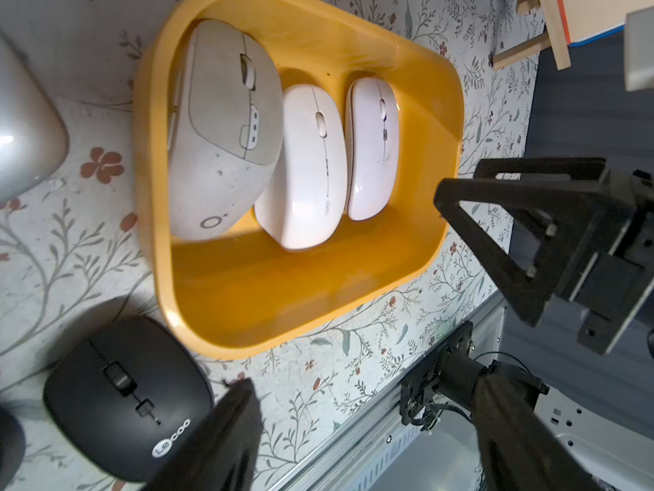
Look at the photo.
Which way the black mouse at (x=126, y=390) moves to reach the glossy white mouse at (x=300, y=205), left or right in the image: right.
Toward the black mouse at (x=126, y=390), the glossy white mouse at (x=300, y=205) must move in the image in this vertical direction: down.
